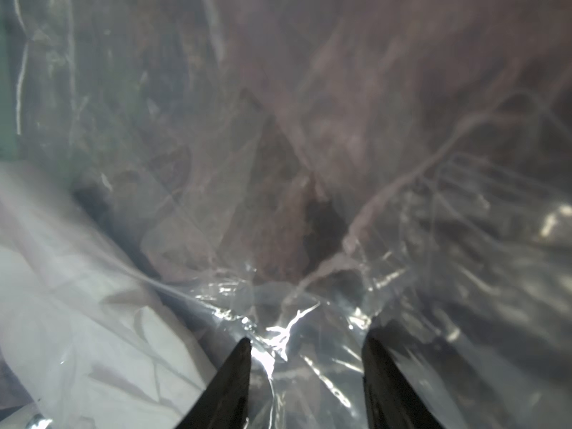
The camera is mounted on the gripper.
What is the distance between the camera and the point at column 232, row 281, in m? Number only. 0.12
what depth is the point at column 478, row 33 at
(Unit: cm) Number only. 5
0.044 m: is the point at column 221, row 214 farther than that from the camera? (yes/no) Yes.
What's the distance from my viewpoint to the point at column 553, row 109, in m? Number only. 0.05
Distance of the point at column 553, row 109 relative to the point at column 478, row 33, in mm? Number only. 22
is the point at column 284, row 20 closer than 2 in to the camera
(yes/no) No.
